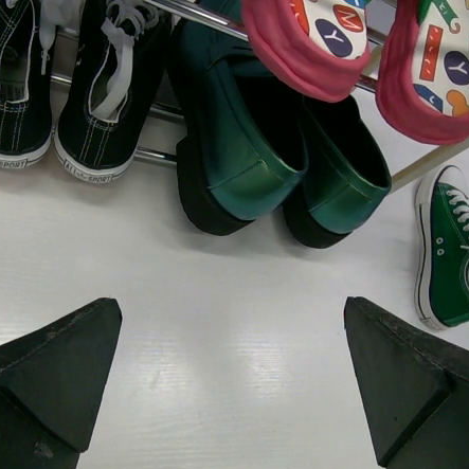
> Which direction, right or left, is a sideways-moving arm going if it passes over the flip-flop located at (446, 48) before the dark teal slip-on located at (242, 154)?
left
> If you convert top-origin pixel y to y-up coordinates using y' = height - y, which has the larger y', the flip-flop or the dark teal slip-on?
the flip-flop
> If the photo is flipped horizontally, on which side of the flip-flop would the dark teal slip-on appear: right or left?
right
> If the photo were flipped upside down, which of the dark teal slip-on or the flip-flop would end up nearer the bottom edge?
the flip-flop
